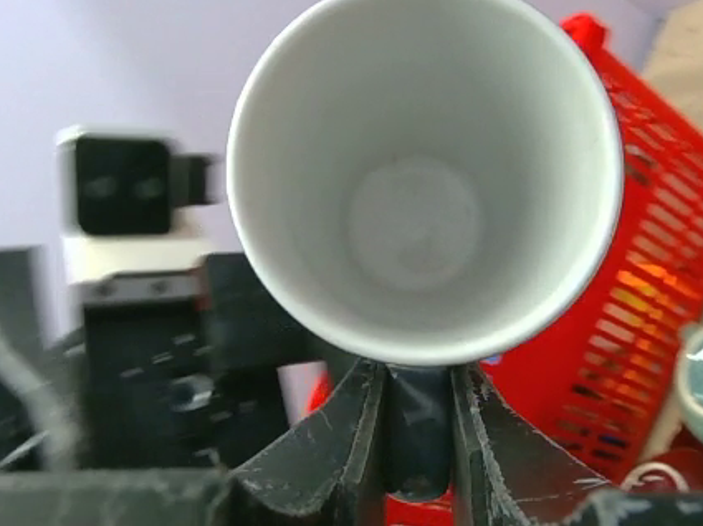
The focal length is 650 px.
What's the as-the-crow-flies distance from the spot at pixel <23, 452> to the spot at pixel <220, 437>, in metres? 0.068 m
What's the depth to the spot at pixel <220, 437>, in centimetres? 24.3 cm
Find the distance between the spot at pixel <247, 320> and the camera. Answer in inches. 10.0 in
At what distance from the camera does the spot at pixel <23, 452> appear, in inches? 7.6 in
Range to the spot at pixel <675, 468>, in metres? 0.417 m
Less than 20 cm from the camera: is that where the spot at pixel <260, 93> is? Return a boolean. True
